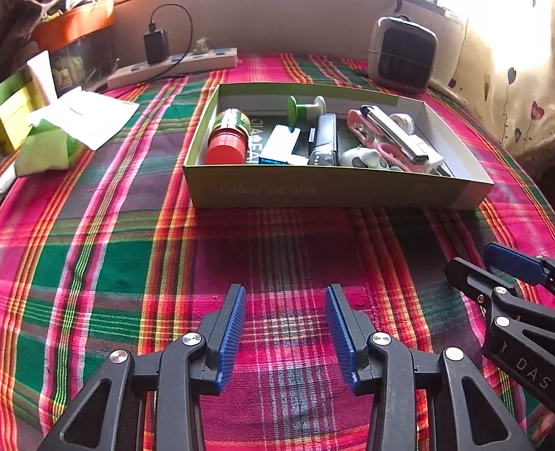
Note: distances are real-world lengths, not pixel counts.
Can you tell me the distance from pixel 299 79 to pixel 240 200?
0.284 m

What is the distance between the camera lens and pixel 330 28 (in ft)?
1.431

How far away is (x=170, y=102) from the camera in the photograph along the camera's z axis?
0.895 feet

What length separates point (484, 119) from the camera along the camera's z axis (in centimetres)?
41.1

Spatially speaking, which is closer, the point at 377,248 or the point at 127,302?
the point at 127,302

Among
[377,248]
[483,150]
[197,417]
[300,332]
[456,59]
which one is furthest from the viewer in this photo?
[456,59]

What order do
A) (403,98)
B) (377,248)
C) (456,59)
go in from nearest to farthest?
(377,248), (403,98), (456,59)

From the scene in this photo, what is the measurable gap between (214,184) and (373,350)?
123 millimetres

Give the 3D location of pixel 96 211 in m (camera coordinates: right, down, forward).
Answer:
(-0.144, -0.011, 0.161)

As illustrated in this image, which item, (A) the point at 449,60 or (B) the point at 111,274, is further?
(A) the point at 449,60

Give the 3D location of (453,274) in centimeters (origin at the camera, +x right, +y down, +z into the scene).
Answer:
(11.0, 3.1, 12.7)

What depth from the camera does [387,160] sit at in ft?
0.604

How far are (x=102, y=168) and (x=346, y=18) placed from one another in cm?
57.5

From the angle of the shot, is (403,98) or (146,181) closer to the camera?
(146,181)

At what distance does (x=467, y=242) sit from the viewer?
0.511ft

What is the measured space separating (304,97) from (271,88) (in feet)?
0.119

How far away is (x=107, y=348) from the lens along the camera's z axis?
4.00 inches

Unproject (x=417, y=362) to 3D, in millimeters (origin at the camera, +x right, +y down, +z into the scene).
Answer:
(47, 46, 65)

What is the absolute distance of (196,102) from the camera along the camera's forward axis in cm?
27.2

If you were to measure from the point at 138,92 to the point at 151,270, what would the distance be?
1.102 ft

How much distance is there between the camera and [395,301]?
12.8 centimetres

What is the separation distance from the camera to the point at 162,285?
0.129m
